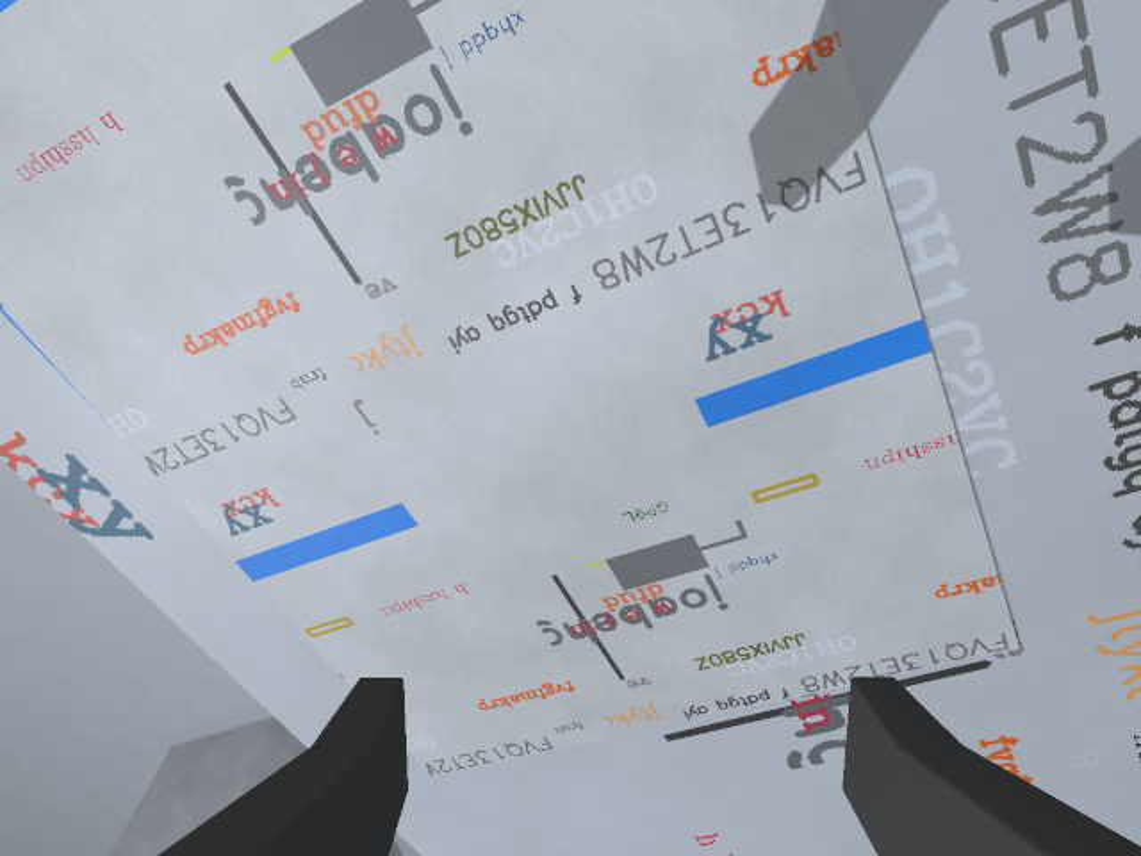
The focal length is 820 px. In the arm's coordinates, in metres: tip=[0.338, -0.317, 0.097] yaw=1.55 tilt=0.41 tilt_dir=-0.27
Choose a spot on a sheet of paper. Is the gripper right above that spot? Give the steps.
Sheet of paper: pixel (505, 343)
Going straight down, the gripper lands at: (643, 383)
Error right in the image ≈ -0.035 m
Error up in the image ≈ 0.009 m
Image right, in the arm's axes = (cos(yaw), sin(yaw)) = (cos(1.55), sin(1.55)) = (0.021, 1.000)
Image up, in the arm's axes = (-sin(yaw), cos(yaw)) = (-1.000, 0.021)
Move = error right × image right + error up × image up = -0.035 × (0.021, 1.000) + 0.009 × (-1.000, 0.021) = (-0.010, -0.035) m
Target = tip + move = (0.338, -0.317) + (-0.010, -0.035) = (0.328, -0.352) m
Distance to move = √((-0.010)² + (-0.035)²) = 0.036 m
Lined up (within 0.02 m)? 0.036 ≥ 0.02, so no
